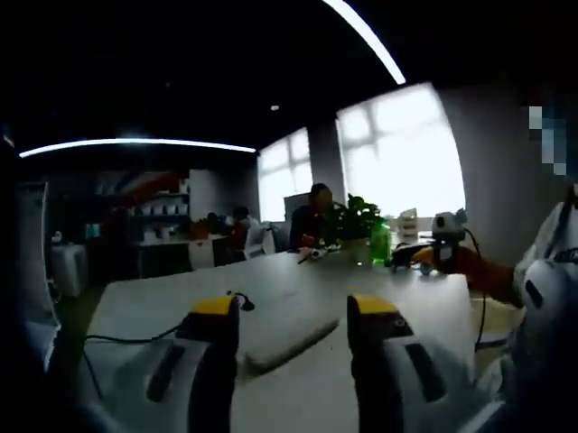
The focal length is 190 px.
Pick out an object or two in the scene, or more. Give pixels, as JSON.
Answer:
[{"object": "desk", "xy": [298, 397]}]

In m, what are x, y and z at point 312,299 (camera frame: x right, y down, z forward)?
(0.058, 0.275, 0.572)

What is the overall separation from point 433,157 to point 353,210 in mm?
1807

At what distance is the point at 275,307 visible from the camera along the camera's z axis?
52.7 centimetres

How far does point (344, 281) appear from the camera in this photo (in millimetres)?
696

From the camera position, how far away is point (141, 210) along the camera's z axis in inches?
138.58

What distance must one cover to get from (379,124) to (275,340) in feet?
9.315

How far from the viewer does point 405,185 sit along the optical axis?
217.7 centimetres

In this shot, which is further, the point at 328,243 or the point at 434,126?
the point at 434,126

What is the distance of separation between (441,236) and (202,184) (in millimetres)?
5416

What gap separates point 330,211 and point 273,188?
3222 mm

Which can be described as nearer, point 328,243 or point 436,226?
point 436,226

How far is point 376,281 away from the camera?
64.5 cm

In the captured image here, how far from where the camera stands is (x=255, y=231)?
2.807m

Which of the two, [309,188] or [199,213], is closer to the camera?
[309,188]

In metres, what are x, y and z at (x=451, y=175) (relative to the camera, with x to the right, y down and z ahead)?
(1.910, -0.481, 1.691)

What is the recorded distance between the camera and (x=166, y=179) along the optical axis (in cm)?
411.8

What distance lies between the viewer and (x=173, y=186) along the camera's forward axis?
422.7 centimetres
